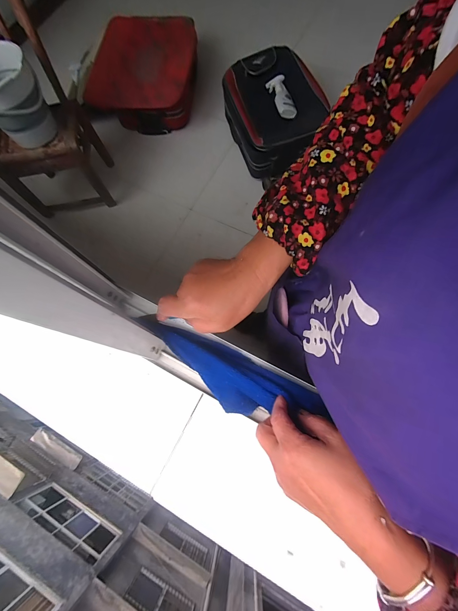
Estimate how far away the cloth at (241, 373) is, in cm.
31.8
